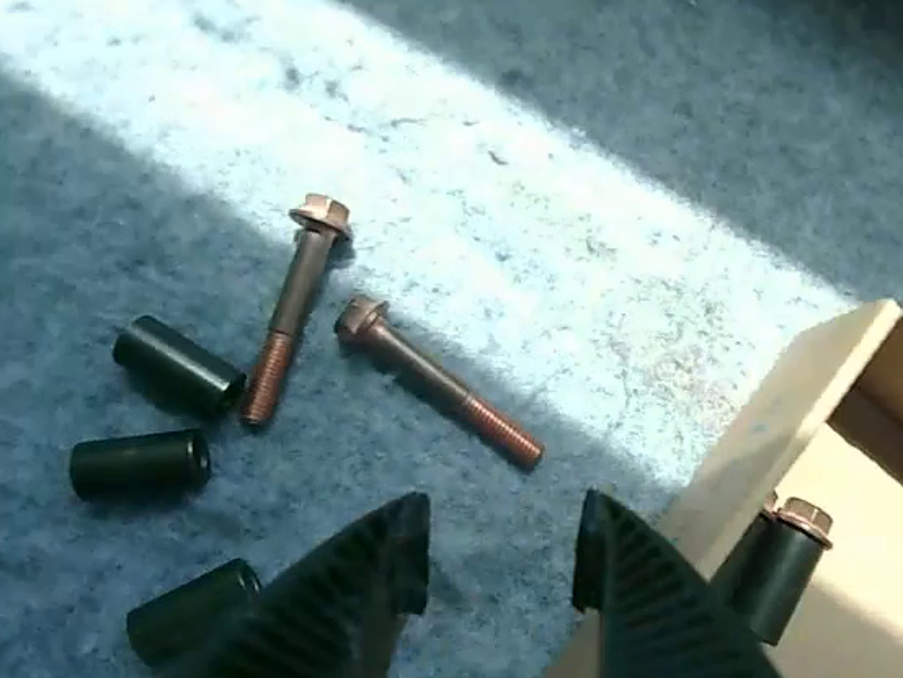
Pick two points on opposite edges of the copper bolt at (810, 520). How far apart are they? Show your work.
Actual span ~ 1.5 cm
Endpoints: (784, 505), (829, 531)
Apparent span = sqrt((829 - 784)**2 + (531 - 505)**2) = 52 px
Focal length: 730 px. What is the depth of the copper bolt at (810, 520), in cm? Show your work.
Distance from the camera = focal length * actual span / apparent span = 730 * 1.5 / 52 = 21.1 cm
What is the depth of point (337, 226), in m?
0.226
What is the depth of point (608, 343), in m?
0.247
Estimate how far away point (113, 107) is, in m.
0.238
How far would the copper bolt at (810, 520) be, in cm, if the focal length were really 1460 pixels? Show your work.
Distance from the camera = focal length * actual span / apparent span = 1460 * 1.5 / 52 = 42.1 cm
